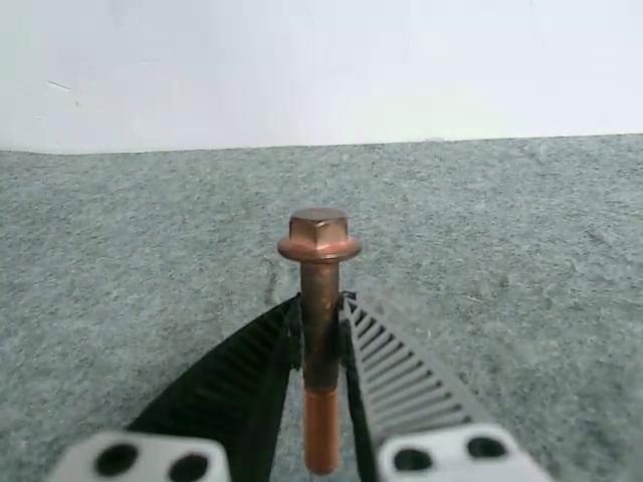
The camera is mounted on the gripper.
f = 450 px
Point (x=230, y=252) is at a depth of 32.4 cm.
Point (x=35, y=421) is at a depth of 22.5 cm.
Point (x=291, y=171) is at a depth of 41.4 cm.
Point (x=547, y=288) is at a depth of 27.0 cm.
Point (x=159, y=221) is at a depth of 36.3 cm.
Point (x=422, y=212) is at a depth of 34.6 cm.
